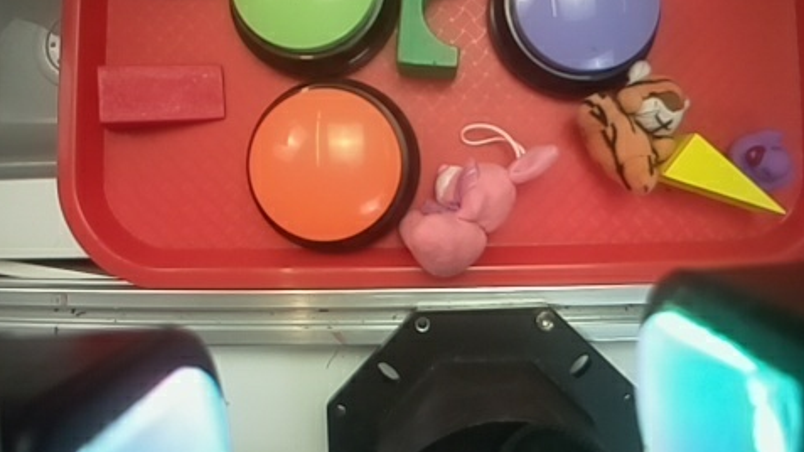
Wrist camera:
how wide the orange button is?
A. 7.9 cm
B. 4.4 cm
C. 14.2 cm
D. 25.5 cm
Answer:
A.
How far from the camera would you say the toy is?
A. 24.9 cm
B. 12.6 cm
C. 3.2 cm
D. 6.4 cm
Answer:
A.
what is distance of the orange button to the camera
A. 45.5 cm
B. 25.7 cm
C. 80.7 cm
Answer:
B.
